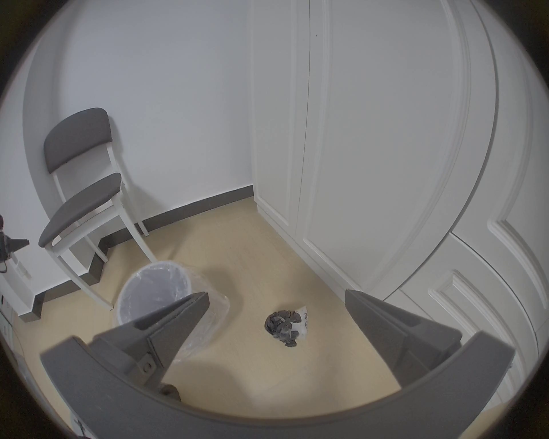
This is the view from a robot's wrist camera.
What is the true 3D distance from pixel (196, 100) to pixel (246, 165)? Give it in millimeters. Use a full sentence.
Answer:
Between pixel (196, 100) and pixel (246, 165), the distance is 514 millimeters.
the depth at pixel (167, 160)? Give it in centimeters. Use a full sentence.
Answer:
Pixel (167, 160) appears at a camera distance of 67.7 centimeters.
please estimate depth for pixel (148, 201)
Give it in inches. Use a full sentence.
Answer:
Pixel (148, 201) lies at roughly 28.3 inches from the camera.
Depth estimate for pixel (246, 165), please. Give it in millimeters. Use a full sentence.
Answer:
The distance between the lens and pixel (246, 165) is 979 millimeters.
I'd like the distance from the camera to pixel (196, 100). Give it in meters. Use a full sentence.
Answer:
The distance between the lens and pixel (196, 100) is 0.586 meters.
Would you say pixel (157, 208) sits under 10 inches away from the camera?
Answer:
no
